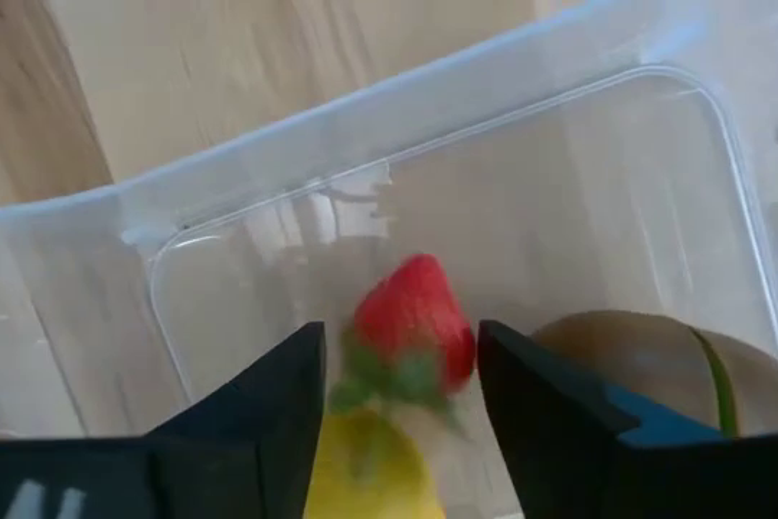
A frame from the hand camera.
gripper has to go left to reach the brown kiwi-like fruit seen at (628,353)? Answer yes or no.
no
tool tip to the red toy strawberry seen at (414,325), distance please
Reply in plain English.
Right now, the red toy strawberry seen at (414,325) is 0.4 cm from the gripper tips.
